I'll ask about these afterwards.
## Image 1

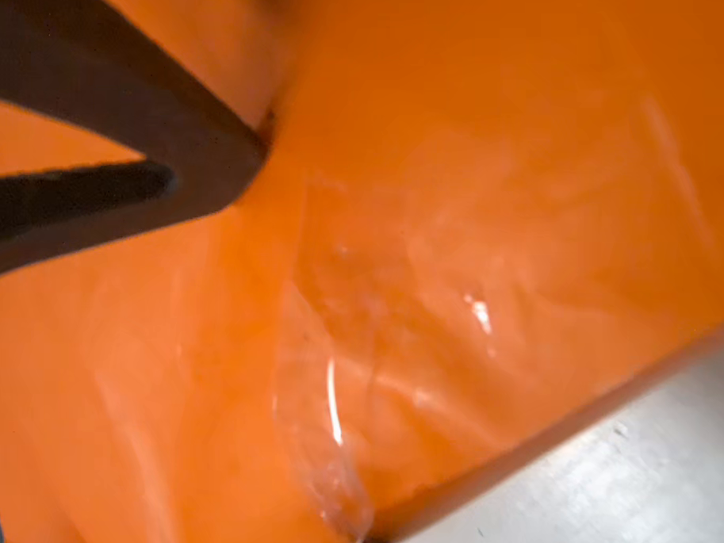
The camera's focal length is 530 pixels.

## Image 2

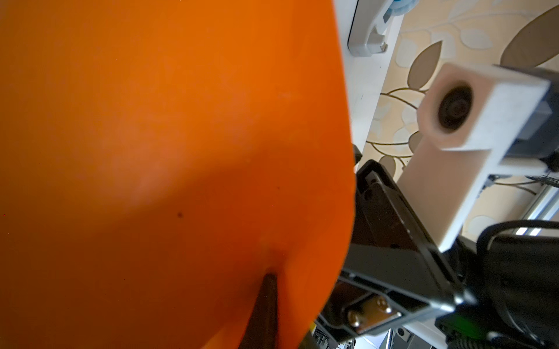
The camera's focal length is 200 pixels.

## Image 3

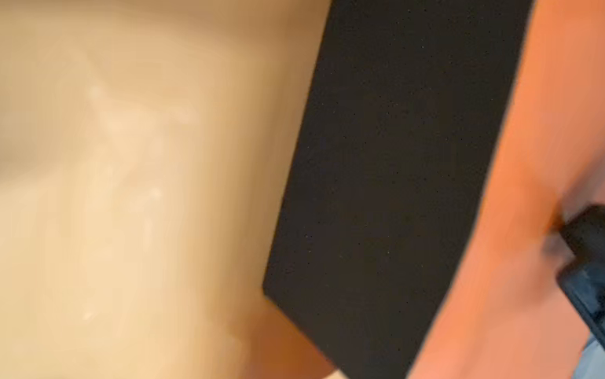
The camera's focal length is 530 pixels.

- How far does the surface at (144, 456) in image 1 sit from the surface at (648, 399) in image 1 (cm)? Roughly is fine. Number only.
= 12
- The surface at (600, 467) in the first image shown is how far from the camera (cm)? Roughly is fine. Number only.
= 14
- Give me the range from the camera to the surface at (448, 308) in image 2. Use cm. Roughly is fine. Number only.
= 8
